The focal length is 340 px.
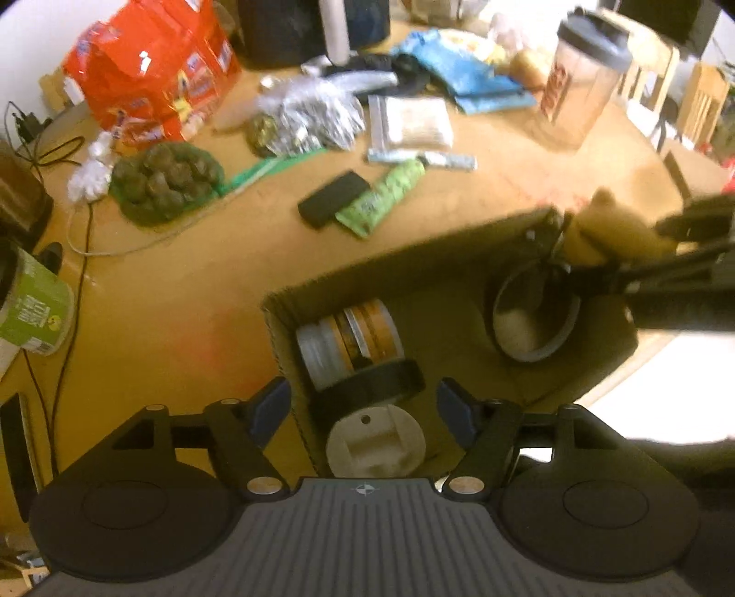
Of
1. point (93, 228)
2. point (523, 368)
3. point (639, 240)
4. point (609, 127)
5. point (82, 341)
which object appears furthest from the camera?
point (609, 127)

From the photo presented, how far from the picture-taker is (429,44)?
1.252 feet

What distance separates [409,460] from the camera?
155mm

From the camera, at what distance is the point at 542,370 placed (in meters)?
0.247

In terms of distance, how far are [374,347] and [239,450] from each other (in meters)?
0.140

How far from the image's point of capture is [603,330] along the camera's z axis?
0.213 m

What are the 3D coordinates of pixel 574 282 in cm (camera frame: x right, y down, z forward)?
(11.9, -1.4, 16.7)

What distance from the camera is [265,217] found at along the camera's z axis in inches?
12.53

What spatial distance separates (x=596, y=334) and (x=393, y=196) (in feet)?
0.701

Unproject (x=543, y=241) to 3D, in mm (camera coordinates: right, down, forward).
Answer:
(130, -47, 221)

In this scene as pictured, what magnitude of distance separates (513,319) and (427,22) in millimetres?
627

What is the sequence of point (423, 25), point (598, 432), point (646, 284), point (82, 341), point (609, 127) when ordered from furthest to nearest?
point (423, 25) > point (609, 127) > point (82, 341) > point (646, 284) > point (598, 432)

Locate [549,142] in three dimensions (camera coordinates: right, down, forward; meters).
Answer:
(0.232, -0.207, 0.348)

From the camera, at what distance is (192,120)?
356 millimetres

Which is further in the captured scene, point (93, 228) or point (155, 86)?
point (93, 228)

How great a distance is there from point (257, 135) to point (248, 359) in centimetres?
25.1

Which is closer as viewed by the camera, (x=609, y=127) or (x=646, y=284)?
(x=646, y=284)

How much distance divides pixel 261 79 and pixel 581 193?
0.480 meters

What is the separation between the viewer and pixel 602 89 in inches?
9.61

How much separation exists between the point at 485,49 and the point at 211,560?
1.938ft

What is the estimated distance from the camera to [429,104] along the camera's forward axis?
349mm

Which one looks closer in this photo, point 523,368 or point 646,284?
point 646,284

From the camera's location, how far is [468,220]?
0.311 metres
